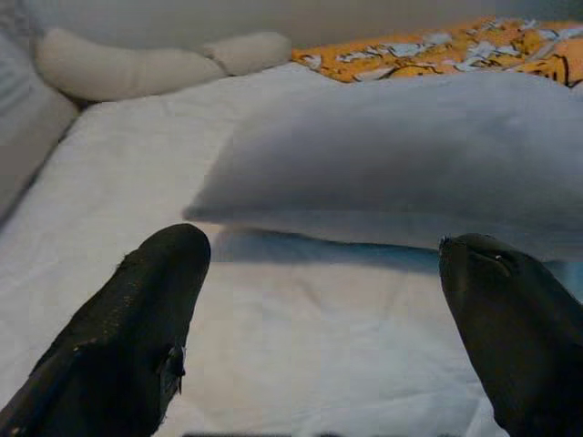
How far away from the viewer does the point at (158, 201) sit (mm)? about 538 millimetres
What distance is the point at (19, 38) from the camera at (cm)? about 81.1 centimetres
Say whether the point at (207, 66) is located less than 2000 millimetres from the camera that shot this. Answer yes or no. yes
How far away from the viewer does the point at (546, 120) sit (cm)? about 27.8 centimetres
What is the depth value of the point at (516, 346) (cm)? about 7.1 centimetres
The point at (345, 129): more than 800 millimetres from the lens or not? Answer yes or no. no
